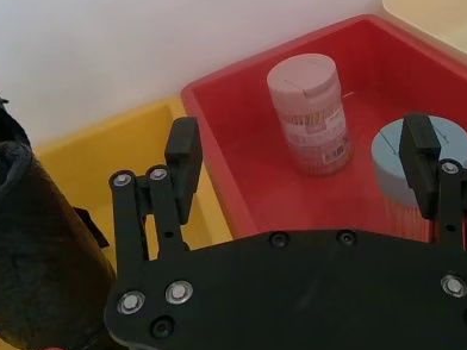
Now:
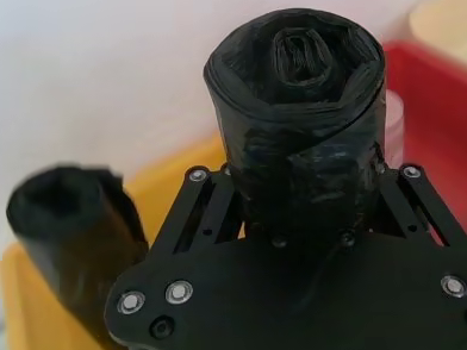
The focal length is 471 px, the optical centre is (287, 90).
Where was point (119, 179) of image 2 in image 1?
[1, 101]
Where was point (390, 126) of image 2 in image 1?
[314, 86]
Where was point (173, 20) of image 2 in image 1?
out of view
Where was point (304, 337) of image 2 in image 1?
on the gripper
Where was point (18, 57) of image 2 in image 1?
out of view
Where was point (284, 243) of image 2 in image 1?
on the gripper
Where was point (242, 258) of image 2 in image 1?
on the gripper
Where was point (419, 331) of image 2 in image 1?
on the gripper
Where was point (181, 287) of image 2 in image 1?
on the gripper
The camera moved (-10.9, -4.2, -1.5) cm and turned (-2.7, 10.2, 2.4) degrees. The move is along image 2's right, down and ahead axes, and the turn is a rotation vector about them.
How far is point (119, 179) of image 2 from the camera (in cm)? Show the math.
In image 1: (1, 101)
Lens distortion: small
With the camera's turn undone = (1, 101) rotated by (2.7, -10.2, -2.4) degrees = (-129, 94)
Shift in x = -129 - 119 = -248 px
Pixels from centre = -129 - 287 = -416 px
Depth = (focal length * move right - pixels from centre * move ahead) / shift = (471 * (-10.9) - (-416) * (-1.5)) / (-248) = (-5133.9 - 624) / (-248) = -5757.9 / (-248) = 23.2 cm
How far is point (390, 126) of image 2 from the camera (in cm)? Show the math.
In image 1: (314, 86)
Lens distortion: small
With the camera's turn undone = (314, 86) rotated by (2.7, -10.2, -2.4) degrees = (229, 64)
Shift in x = 229 - 390 = -161 px
Pixels from centre = 229 - 287 = -58 px
Depth = (focal length * move right - pixels from centre * move ahead) / shift = (471 * (-10.9) - (-58) * (-1.5)) / (-161) = (-5133.9 - 87) / (-161) = -5220.9 / (-161) = 32.4 cm
